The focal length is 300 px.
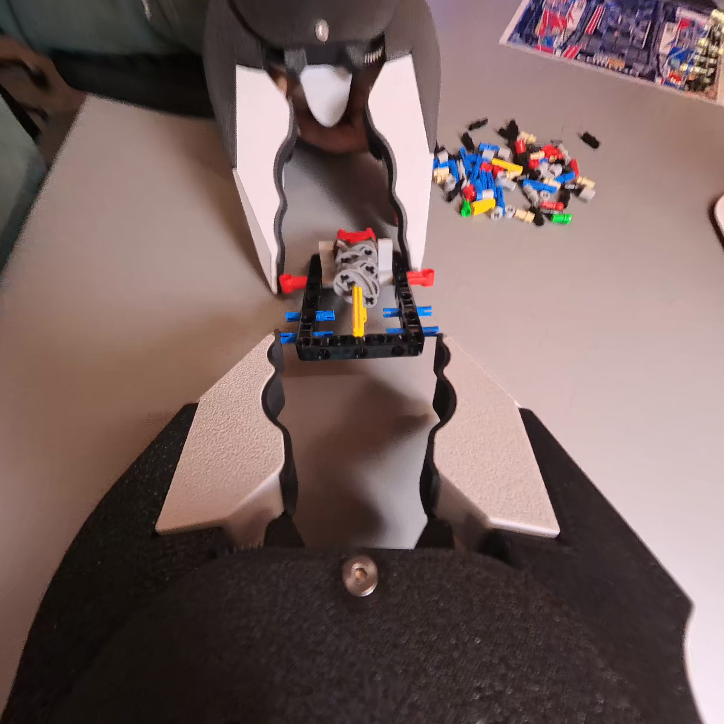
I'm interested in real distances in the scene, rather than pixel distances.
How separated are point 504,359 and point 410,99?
142mm

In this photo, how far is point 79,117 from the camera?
0.24 metres

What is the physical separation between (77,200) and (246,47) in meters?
0.17

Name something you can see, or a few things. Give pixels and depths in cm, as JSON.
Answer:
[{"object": "printed instruction sheet", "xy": [626, 39], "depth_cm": 29.7}]

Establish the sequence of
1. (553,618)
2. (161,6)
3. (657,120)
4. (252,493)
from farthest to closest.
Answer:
(657,120)
(161,6)
(252,493)
(553,618)

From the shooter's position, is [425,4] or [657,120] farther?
[657,120]

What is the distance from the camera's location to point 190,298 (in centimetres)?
18.6

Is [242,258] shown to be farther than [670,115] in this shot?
No

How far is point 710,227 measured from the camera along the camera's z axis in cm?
21.4

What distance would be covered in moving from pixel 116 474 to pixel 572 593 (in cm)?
18.6

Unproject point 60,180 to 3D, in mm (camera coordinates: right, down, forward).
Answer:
(-216, -130, 217)

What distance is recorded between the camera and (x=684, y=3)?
12.72 inches

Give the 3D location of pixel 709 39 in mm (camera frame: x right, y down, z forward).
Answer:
(343, -319, 300)

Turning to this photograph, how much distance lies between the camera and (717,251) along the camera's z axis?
0.679ft

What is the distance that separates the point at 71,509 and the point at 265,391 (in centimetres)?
13.3

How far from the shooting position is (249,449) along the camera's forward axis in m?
0.08

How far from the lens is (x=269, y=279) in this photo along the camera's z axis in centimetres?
17.8

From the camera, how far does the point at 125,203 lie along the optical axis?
0.694 ft
